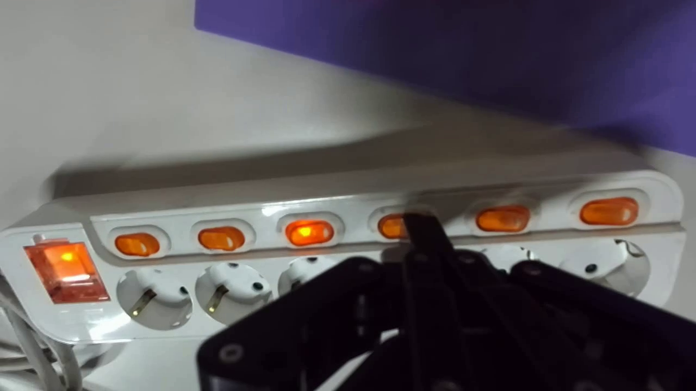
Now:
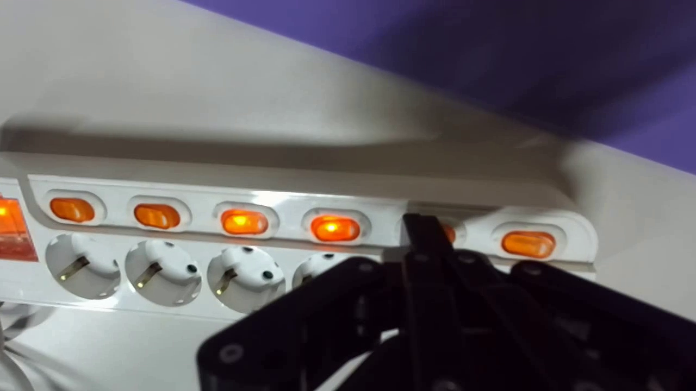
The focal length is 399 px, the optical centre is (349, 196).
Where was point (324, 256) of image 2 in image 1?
hidden
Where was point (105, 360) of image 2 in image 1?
[177, 389]
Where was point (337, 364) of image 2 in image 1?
on the gripper
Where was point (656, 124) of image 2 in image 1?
out of view
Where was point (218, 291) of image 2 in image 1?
hidden
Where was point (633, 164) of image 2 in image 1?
out of view
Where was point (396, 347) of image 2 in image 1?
on the gripper
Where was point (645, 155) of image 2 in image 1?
out of view
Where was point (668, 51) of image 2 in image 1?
out of view
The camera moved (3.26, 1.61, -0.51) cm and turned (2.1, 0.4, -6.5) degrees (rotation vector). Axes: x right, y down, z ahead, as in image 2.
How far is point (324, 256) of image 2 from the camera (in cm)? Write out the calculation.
Same point in image 1: hidden, so can't triangulate
Estimated depth: about 18.5 cm
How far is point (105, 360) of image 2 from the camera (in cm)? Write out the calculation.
Same point in image 1: (177, 389)
Lens distortion: small
Corrected for the turn = (177, 389) rotated by (-2.1, -0.4, 6.5) degrees = (149, 387)
Shift in x = 149 - 105 = 44 px
Pixels from centre = 149 - 349 = -200 px
Depth = (focal length * move right - pixels from centre * move ahead) / shift = (399 * 3.26 - (-200) * (-0.51)) / 44 = (1300.74 - 102) / 44 = 1198.74 / 44 = 27.2 cm
